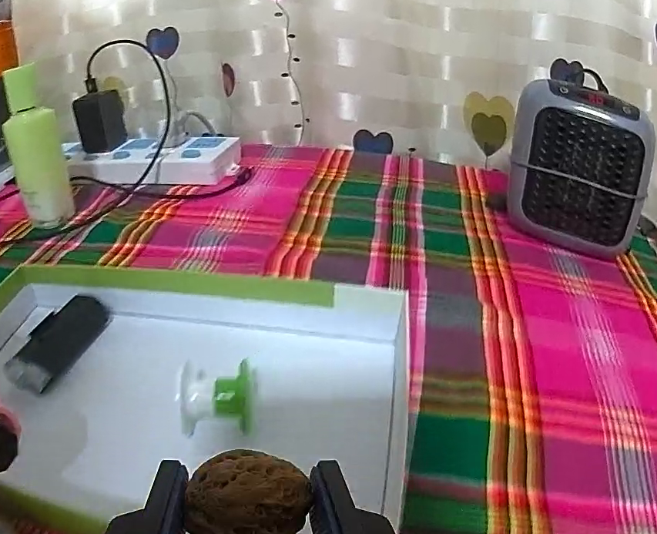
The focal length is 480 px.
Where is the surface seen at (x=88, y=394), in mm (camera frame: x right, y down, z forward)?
(-124, 64, 217)

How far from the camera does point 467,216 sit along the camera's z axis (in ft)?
1.325

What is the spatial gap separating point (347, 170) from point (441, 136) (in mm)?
149

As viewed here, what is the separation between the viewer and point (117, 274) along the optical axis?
0.257m

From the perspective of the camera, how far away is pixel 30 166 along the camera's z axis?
348 millimetres

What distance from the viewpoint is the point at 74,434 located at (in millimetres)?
195

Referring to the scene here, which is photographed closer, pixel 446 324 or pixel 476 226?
pixel 446 324

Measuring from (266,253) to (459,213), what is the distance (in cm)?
18.1

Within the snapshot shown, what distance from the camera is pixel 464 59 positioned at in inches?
19.28

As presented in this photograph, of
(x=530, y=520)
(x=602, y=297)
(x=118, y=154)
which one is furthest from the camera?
(x=118, y=154)

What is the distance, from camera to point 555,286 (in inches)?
12.70

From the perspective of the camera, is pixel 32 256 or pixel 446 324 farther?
pixel 32 256

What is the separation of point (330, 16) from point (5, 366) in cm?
45.7

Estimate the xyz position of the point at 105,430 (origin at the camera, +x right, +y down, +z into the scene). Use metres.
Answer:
(-0.106, 0.077, 0.199)

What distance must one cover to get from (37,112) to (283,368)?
12.10 inches

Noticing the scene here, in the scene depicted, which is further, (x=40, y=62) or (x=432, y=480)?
(x=40, y=62)

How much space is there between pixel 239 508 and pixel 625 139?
362mm

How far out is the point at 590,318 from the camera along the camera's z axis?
29.2cm

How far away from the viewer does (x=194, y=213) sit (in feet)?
1.276

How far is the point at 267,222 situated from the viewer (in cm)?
37.9

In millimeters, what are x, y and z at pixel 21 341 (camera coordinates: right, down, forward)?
(-190, 41, 249)

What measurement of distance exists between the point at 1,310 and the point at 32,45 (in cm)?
45.8

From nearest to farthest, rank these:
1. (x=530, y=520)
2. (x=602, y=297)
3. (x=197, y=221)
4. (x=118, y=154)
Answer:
1. (x=530, y=520)
2. (x=602, y=297)
3. (x=197, y=221)
4. (x=118, y=154)
